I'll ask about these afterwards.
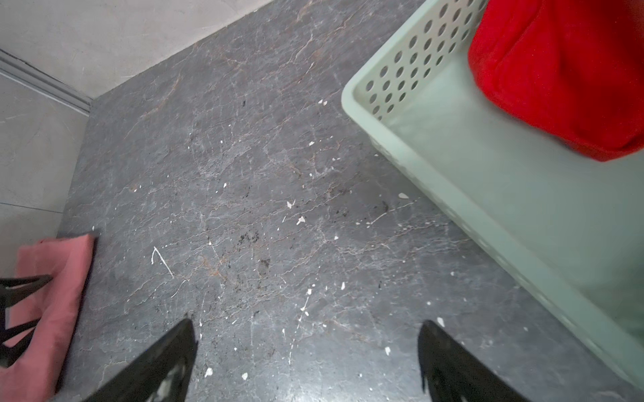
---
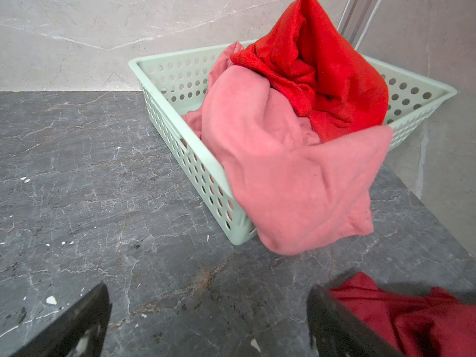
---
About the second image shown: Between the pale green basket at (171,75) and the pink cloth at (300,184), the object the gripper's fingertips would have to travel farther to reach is the pale green basket.
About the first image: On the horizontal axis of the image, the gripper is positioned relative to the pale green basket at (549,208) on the left.
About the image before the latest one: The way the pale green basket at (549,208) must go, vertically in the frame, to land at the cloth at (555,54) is up.
